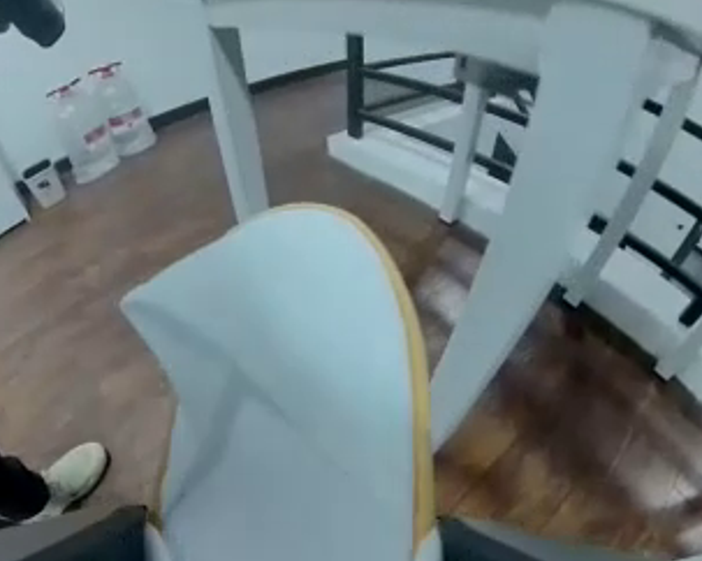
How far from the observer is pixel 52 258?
119.5 cm

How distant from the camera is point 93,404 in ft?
2.44

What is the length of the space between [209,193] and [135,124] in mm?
940

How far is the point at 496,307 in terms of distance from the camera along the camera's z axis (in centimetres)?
32.5

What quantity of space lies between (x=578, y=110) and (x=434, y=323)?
2.798 ft

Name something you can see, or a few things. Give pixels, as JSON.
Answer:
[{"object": "white slipper", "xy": [290, 434]}]

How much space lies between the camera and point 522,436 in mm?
766

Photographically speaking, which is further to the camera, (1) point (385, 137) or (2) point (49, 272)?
(1) point (385, 137)

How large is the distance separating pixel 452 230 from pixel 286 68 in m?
2.31

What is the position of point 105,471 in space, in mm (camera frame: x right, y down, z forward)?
(-576, 440, 617)

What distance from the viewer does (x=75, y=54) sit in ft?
5.16

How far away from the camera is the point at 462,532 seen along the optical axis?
0.228ft

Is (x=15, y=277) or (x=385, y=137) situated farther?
(x=385, y=137)

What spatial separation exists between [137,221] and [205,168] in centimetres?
48.9

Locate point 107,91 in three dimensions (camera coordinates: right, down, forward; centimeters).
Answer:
(-136.0, -117.7, 168.0)

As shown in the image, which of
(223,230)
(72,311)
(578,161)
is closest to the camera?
(578,161)

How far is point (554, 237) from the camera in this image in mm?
239

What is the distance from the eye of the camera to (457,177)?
3.965ft
